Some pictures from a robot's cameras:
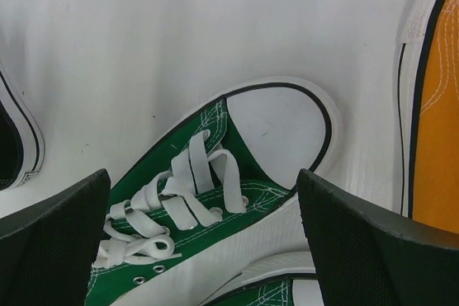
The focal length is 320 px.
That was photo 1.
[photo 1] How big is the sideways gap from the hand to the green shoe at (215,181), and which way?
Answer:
Right: 0.008 m
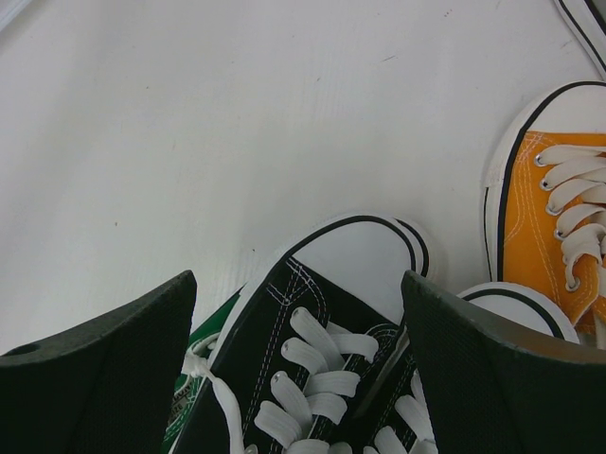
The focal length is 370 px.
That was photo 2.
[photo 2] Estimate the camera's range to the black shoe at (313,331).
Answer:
0.178 m
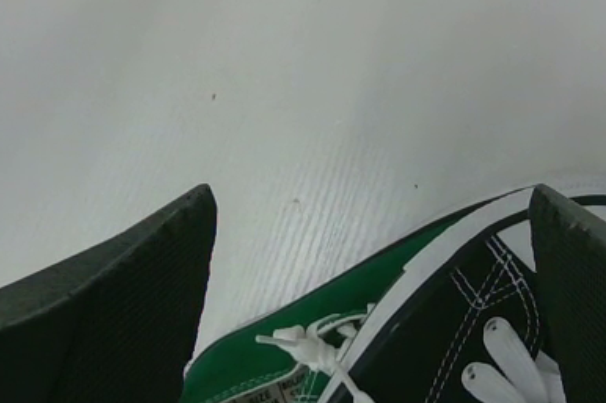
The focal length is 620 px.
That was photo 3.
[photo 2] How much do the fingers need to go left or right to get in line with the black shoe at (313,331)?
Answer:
Right: 0.008 m
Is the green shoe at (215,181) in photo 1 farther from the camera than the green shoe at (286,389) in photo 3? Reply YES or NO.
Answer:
NO
